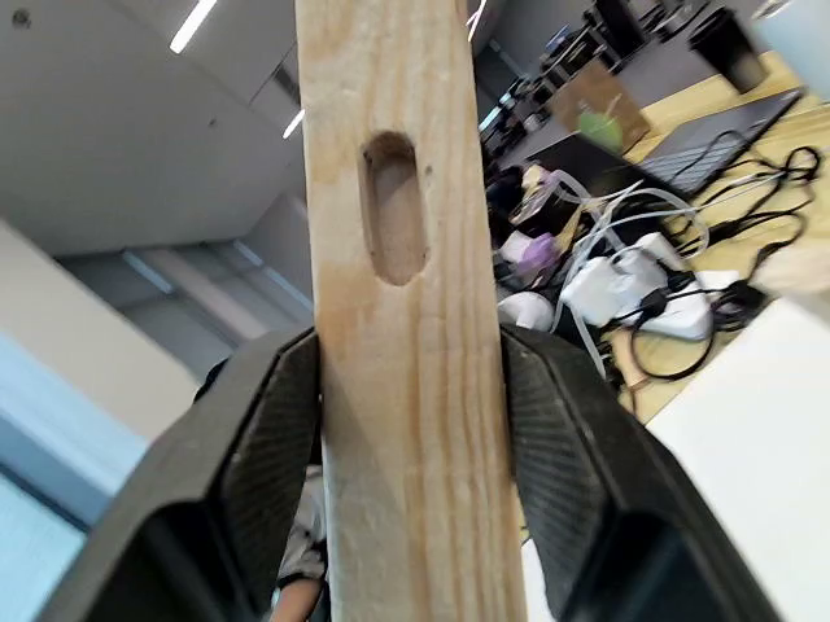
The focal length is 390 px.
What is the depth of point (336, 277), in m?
0.086
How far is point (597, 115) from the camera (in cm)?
115.0
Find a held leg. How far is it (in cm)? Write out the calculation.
Location: (401, 195)
Opposite edges: (316, 316), (494, 306)
Size in pixels = sqrt((494 - 316)^2 + (316 - 306)^2) = 178 px
Real size: about 3.9 cm
Distance from the camera = focal length * real size / size in pixels = 390 * 3.9 / 178 = 8.5 cm
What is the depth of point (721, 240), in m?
0.587
